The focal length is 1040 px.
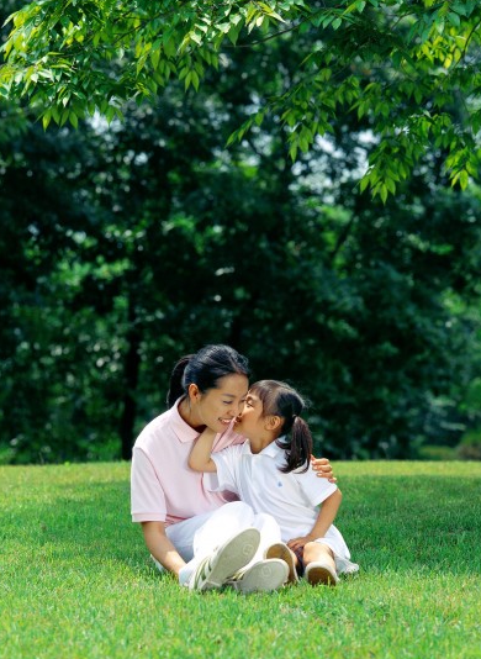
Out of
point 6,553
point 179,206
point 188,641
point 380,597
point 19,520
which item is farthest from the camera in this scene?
point 179,206

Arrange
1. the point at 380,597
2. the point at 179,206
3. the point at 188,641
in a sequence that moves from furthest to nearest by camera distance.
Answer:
the point at 179,206, the point at 380,597, the point at 188,641

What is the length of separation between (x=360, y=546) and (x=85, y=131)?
14.7 metres

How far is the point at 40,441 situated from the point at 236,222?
6.88 meters

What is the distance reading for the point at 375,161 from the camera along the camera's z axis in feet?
30.3

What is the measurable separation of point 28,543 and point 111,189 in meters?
15.5

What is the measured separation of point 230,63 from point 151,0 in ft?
48.9

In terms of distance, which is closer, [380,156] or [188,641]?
[188,641]

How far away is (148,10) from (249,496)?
3.60 metres

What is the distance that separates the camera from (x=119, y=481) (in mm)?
10800

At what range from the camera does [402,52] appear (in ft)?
26.1

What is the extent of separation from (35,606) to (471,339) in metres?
20.6

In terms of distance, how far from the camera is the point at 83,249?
2216 centimetres

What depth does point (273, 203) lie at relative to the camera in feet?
72.1

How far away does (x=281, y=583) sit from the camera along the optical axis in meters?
5.38

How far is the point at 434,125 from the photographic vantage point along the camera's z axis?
923 centimetres

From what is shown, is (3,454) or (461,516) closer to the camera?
(461,516)

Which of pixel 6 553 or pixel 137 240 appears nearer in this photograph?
pixel 6 553

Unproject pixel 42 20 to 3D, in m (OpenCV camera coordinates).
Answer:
(-1.51, -2.36, 8.00)

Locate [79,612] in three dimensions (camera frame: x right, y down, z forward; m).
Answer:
(-0.77, 1.36, 4.99)

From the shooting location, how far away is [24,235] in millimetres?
20839

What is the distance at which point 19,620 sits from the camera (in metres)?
4.89

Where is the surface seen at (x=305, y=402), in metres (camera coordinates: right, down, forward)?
(0.38, 0.43, 6.05)
